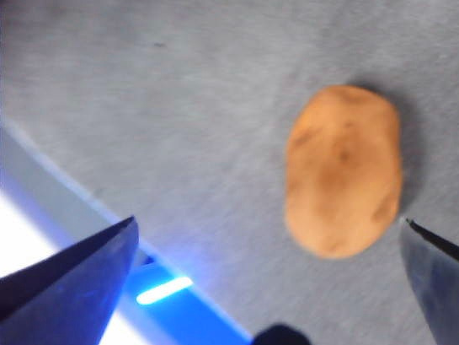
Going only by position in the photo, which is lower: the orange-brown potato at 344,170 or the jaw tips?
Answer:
The jaw tips.
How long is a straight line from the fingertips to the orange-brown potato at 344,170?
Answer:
0.066 m.
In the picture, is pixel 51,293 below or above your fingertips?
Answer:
Below.
